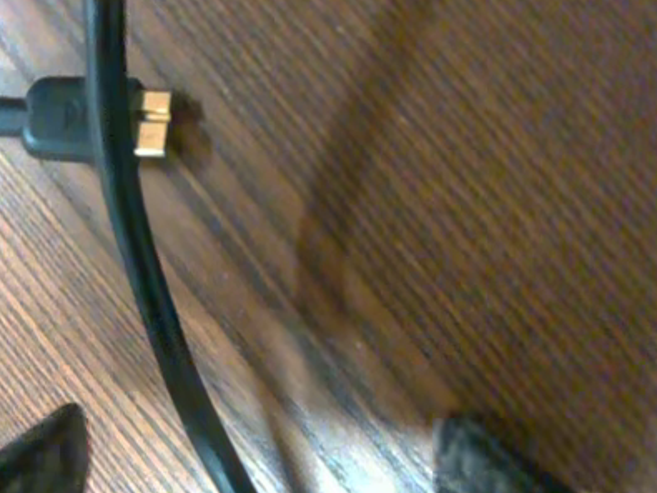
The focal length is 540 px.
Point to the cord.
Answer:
(140, 255)

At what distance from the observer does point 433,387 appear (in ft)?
0.338

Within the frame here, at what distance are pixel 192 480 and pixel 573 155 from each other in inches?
3.74

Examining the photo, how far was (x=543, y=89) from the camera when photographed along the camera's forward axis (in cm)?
9.8

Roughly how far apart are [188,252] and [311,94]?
38mm

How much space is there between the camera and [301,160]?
10.1 centimetres

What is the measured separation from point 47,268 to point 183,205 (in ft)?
0.108

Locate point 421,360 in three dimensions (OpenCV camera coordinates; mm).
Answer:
(17, 21, 103)

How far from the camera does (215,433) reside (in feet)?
0.324

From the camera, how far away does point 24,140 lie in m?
0.098

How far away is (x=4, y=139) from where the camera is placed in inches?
4.14

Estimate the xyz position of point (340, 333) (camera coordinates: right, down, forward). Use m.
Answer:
(0.002, 0.017, 0.104)

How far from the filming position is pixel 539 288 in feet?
0.329

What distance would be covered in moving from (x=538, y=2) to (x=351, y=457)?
0.089m

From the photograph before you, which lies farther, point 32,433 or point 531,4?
point 531,4

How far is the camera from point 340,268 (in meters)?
0.102

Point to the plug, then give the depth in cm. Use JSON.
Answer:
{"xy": [60, 119], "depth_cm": 9.6}
